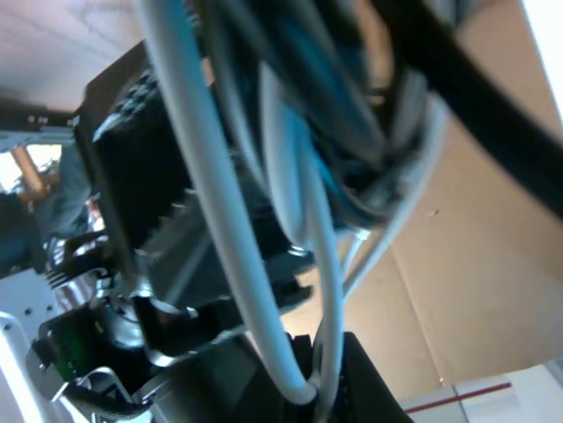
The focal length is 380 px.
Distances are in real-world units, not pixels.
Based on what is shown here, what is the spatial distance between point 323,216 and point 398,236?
81.5cm

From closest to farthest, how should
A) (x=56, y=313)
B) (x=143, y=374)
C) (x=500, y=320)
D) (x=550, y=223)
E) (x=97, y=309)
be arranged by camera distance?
(x=97, y=309), (x=143, y=374), (x=56, y=313), (x=550, y=223), (x=500, y=320)

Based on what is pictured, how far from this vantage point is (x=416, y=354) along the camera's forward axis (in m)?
0.889

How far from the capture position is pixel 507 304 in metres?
0.819

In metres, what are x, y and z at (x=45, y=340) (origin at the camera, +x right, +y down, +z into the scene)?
(-0.126, 0.069, 0.214)

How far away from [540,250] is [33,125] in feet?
3.042

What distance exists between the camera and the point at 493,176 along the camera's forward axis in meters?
0.780

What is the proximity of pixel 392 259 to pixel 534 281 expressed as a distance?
1.036 feet

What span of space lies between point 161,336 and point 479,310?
884mm

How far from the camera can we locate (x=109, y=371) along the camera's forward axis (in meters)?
0.218

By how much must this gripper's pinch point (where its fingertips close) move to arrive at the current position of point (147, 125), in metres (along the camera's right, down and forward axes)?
(-0.051, -0.062, 0.034)

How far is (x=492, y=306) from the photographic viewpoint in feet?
2.715

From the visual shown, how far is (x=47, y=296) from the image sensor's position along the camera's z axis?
0.376 meters

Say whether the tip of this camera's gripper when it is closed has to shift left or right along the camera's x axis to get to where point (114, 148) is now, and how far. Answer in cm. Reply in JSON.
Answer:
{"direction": "left", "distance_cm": 6.1}

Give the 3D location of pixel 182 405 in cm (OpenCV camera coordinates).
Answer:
(-4.7, 9.2, 18.4)

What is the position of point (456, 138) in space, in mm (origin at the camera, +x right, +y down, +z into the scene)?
(376, -157, 785)

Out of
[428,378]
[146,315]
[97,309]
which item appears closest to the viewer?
[146,315]

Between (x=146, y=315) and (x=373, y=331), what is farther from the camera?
(x=373, y=331)

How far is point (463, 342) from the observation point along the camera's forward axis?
0.858 meters

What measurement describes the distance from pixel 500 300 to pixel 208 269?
904 millimetres

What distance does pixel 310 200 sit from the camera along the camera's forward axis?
0.255ft

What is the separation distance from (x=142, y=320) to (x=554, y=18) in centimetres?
85.1

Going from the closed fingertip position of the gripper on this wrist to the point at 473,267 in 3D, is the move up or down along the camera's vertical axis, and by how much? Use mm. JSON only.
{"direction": "down", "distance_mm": 91}

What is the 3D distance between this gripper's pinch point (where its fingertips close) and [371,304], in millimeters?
845

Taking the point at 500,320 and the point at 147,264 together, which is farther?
the point at 500,320

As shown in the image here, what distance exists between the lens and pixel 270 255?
12.3 centimetres

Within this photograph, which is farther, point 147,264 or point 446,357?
point 446,357
